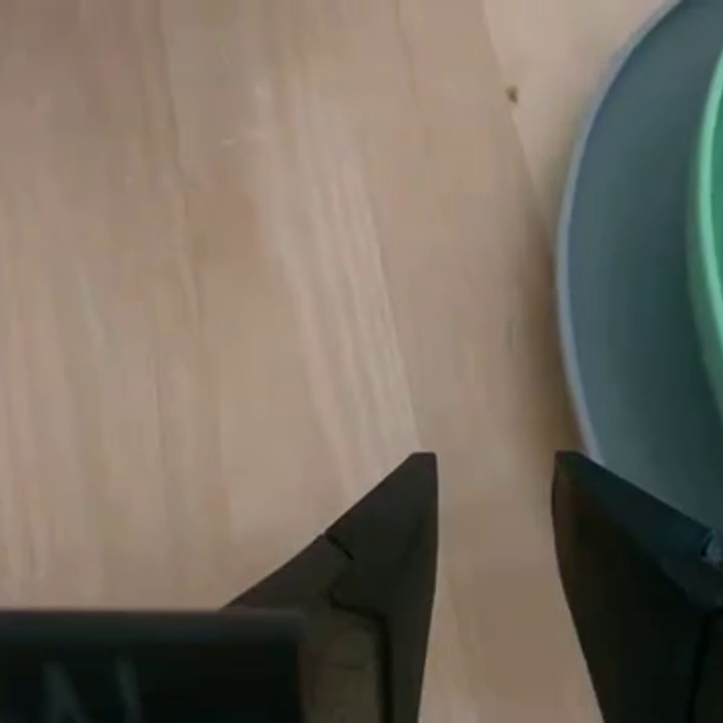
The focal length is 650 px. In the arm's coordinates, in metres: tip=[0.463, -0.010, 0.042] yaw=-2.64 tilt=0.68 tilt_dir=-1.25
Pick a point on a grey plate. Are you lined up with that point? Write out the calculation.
Grey plate: at (633, 362)
Going straight down, the gripper lands at: (443, 502)
Gap right in the picture ≈ 0.040 m
Gap up in the picture ≈ 0.031 m
Picture right, in the arm's axes = (cos(yaw), sin(yaw)) = (cos(-2.64), sin(-2.64)) = (-0.877, -0.481)
Picture up, in the arm's axes = (-sin(yaw), cos(yaw)) = (0.481, -0.877)
Move = gap right × picture right + gap up × picture up = 0.040 × (-0.877, -0.481) + 0.031 × (0.481, -0.877) = (-0.020, -0.046) m
Goal = tip + move = (0.463, -0.010) + (-0.020, -0.046) = (0.443, -0.056) m
Distance to move = √((-0.020)² + (-0.046)²) = 0.050 m
Lined up (within 0.02 m)? 0.050 ≥ 0.02, so no
